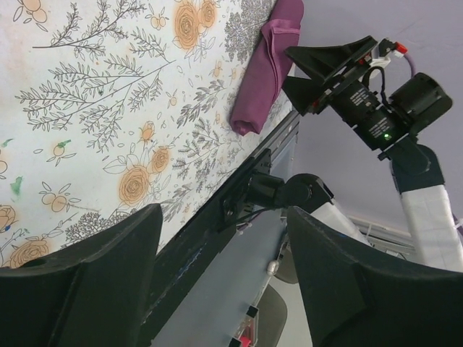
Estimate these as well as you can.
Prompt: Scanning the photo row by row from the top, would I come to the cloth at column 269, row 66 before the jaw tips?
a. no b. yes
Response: b

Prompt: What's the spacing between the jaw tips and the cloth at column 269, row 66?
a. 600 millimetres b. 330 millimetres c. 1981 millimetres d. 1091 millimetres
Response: b

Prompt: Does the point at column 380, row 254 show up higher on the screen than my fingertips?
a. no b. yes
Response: a

